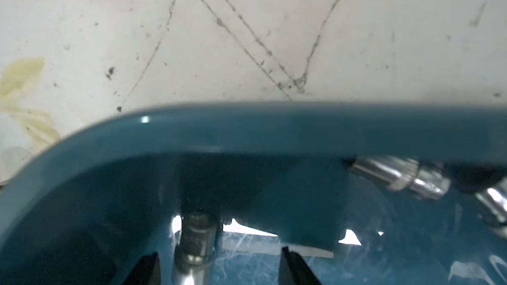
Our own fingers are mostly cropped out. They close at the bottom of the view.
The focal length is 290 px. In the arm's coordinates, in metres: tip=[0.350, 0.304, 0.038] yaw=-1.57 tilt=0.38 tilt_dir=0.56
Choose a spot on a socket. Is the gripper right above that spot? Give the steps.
Socket: pixel (194, 256)
Where the gripper would land: (226, 240)
Gap right in the image ≈ -0.012 m
Gap up in the image ≈ -0.006 m
Image right, in the arm's axes = (cos(yaw), sin(yaw)) = (cos(-1.57), sin(-1.57)) = (0.001, -1.000)
Image up, in the arm's axes = (-sin(yaw), cos(yaw)) = (1.000, 0.001)
Move = gap right × image right + gap up × image up = -0.012 × (0.001, -1.000) + (-0.006) × (1.000, 0.001) = (-0.006, 0.012) m
New position = tip + move = (0.350, 0.304) + (-0.006, 0.012) = (0.344, 0.316) m
Distance to move = √((-0.006)² + 0.012²) = 0.013 m
Lined up (within 0.02 m)? 0.013 < 0.02, so yes
